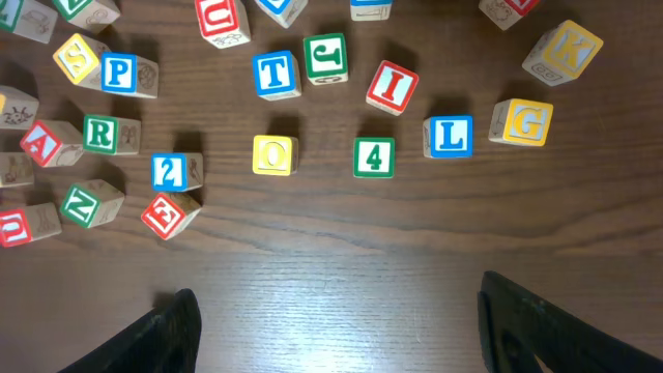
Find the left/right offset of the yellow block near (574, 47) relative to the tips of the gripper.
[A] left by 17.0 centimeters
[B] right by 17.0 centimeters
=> [B]
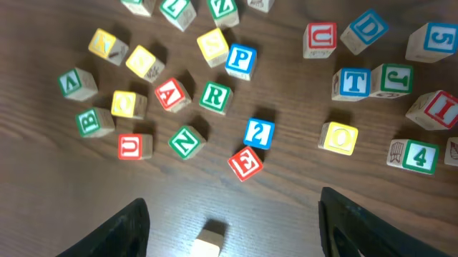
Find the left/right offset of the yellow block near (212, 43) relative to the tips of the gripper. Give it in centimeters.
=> left by 1.8 centimeters
